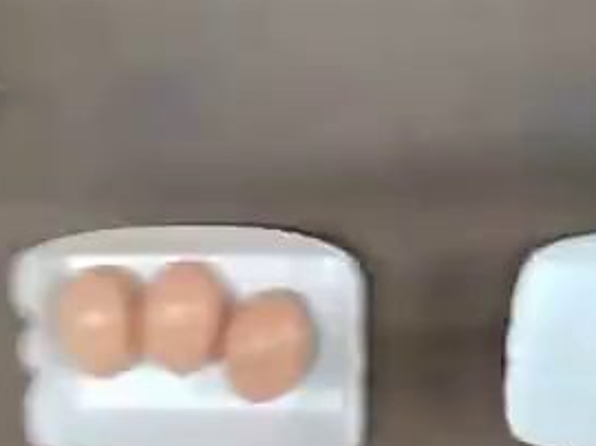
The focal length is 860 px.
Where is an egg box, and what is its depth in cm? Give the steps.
Pixel: (149, 416)
Endpoints: (18, 348), (365, 348)
Size in pixels = 365 − 18 = 347 px
True size ≈ 18.6 cm
Depth = focal length × true size / size in pixels = 860 × 18.6 / 347 = 46.1 cm
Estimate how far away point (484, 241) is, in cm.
43.8
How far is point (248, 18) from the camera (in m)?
0.416
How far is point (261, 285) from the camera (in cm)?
43.5
